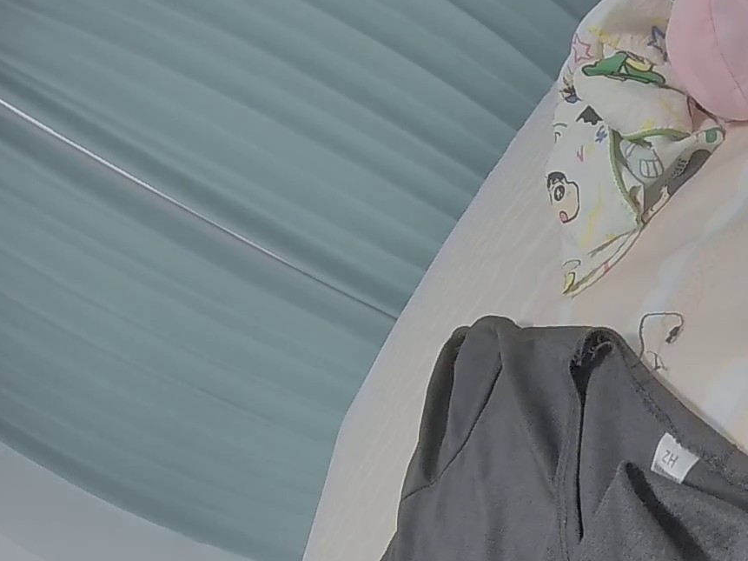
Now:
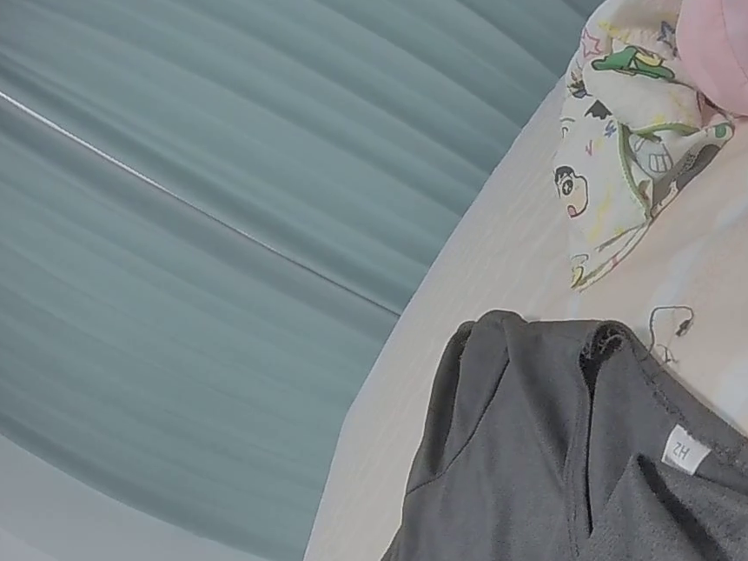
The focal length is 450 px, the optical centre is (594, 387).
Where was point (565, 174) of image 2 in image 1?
[557, 180]
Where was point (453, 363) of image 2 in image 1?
[447, 368]
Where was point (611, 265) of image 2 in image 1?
[602, 271]
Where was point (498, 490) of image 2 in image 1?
[491, 497]
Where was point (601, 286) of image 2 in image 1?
[593, 292]
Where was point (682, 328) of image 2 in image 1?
[672, 334]
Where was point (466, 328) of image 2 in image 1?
[460, 334]
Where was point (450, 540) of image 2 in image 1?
[444, 546]
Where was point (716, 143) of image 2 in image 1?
[706, 148]
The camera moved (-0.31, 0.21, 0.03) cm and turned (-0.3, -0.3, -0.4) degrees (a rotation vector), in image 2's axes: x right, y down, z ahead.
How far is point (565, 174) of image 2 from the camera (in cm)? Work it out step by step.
Same point in image 1: (557, 180)
Lens distortion: too large to triangulate
Estimated depth ≈ 28.4 cm
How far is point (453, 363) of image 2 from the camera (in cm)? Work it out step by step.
Same point in image 1: (447, 368)
Lens distortion: small
Without the rotation = (447, 368) rotated by (0.3, 0.3, 0.4) degrees = (450, 365)
Disparity in x = 450 - 453 = -3 px, too small to triangulate
Estimated depth ≈ 37.6 cm
